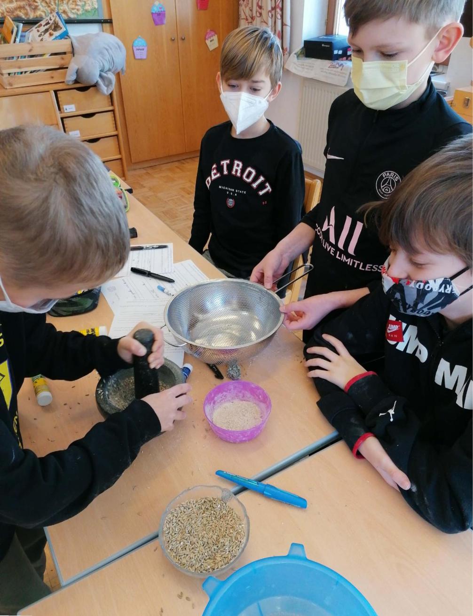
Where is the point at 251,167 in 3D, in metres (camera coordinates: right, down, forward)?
(0.05, -0.50, 1.58)

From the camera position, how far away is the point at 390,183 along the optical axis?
1.00 m

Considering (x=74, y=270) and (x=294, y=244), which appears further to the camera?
(x=294, y=244)

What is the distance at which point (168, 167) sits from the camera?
13.8 feet

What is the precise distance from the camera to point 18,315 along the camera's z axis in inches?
33.3

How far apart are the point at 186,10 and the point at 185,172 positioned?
4.18ft

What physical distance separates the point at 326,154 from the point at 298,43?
2.69 m

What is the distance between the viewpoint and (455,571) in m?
0.62

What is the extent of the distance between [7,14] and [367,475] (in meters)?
3.71

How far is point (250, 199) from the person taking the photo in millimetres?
1620

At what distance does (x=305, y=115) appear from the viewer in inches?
139

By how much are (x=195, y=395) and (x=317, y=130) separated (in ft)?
10.2

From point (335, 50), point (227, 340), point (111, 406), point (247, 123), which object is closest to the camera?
point (111, 406)

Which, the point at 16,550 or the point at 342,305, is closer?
the point at 16,550

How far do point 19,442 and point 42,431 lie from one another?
74 millimetres

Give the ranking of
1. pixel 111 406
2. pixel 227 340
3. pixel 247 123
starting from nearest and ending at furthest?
pixel 111 406, pixel 227 340, pixel 247 123

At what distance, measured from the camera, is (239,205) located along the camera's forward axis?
5.39ft

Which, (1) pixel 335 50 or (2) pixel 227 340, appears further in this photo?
(1) pixel 335 50

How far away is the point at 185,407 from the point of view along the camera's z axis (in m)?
0.86

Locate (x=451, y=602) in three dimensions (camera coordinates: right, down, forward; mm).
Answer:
(282, 385, 583)

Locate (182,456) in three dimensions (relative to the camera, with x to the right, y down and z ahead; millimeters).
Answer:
(-94, 256, 771)

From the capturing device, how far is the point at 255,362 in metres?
0.97

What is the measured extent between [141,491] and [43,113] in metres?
3.24
